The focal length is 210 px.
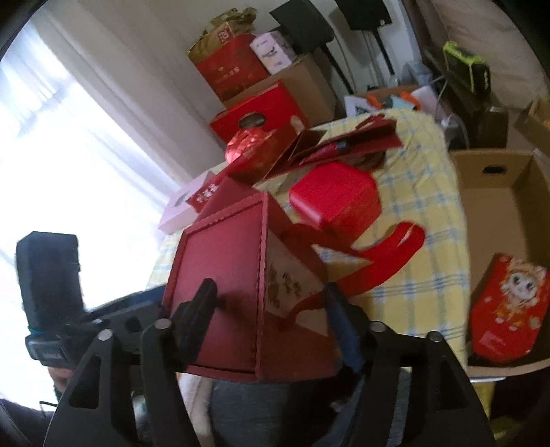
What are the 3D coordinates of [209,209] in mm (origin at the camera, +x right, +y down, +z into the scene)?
(-91, -27, 308)

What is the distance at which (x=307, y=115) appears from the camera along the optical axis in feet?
2.370

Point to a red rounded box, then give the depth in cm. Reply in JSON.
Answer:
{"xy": [337, 199], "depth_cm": 18.7}

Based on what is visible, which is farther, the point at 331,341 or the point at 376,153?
the point at 376,153

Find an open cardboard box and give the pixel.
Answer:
[498, 193]

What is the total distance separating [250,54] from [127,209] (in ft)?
2.276

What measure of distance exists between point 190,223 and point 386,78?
1097mm

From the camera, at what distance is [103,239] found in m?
0.528

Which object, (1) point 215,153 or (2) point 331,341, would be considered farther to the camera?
(1) point 215,153

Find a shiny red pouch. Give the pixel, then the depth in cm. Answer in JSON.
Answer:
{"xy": [248, 144], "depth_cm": 33.6}

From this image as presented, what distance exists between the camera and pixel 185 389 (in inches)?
9.37

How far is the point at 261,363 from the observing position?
3.36 inches

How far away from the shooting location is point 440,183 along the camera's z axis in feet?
0.615

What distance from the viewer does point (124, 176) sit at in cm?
53.8

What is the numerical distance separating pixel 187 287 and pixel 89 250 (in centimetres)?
62.1

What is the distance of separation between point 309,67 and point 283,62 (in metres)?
0.098

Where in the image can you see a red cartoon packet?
[505, 306]

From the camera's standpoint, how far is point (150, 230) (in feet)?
2.127

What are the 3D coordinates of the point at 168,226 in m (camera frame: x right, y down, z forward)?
(-0.254, -0.004, 0.488)

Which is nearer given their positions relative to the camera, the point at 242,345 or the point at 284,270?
the point at 242,345

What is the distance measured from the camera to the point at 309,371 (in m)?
0.118
